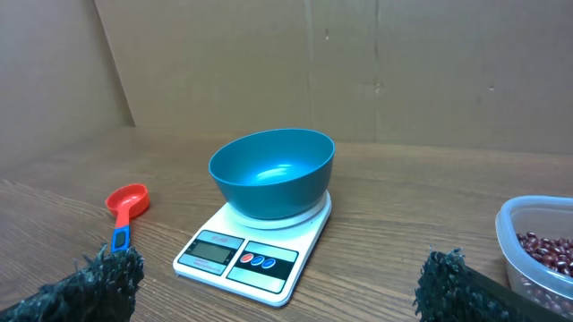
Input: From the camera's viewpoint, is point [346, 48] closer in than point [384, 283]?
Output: no
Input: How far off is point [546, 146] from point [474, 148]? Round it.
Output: 4 inches
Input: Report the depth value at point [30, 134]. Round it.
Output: 32 inches
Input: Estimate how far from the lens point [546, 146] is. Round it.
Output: 19 inches
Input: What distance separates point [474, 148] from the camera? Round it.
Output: 21 inches
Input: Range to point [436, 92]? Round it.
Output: 21 inches
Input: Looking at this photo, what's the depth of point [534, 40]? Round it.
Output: 18 inches
